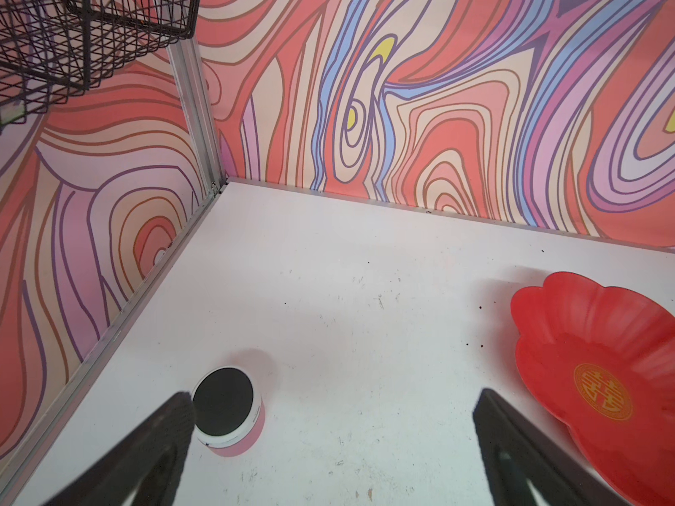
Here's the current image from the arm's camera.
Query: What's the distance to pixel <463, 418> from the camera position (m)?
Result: approximately 0.314 m
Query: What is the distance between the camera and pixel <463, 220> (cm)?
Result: approximately 54.1 cm
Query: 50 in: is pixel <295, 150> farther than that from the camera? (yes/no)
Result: no
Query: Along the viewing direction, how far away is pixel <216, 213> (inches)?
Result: approximately 19.2 in
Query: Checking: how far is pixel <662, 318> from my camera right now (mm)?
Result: approximately 371 mm
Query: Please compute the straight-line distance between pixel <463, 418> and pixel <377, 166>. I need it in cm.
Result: approximately 39.8 cm
